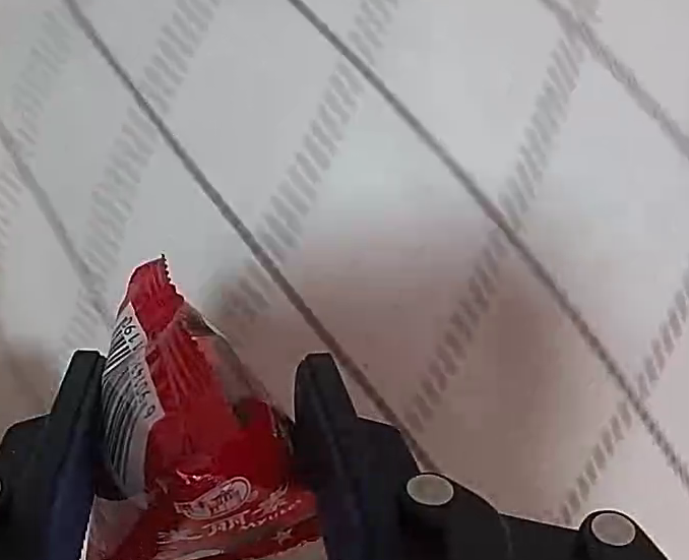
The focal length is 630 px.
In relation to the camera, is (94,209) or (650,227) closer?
(650,227)

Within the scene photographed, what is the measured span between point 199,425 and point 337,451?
23 mm

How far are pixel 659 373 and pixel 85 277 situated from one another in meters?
0.195

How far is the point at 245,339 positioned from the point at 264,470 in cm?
10.0

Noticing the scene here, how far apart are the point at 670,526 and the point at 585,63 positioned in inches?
5.42

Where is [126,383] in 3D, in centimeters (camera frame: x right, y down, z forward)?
(-3.7, 1.9, 10.5)

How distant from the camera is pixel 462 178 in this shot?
17.8 centimetres

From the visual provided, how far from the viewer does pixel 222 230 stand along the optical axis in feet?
0.650

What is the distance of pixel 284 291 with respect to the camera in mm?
192

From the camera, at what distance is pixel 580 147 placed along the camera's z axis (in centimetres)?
17.0

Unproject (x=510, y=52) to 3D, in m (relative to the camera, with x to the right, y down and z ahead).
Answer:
(0.052, -0.065, 0.175)

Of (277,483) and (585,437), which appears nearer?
(277,483)

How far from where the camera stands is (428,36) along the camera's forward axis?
0.181m

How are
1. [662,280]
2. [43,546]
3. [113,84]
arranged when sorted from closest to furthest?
[43,546] → [662,280] → [113,84]

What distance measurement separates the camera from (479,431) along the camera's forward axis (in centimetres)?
17.5

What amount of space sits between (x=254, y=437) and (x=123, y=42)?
17.3cm

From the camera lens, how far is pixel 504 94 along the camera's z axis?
0.176 m

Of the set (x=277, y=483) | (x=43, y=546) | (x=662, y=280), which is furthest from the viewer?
(x=662, y=280)

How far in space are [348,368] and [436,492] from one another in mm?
105

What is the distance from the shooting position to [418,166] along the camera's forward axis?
181mm

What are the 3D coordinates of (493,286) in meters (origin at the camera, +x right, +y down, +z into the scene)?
(0.042, 0.002, 0.175)

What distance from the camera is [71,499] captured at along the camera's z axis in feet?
0.270
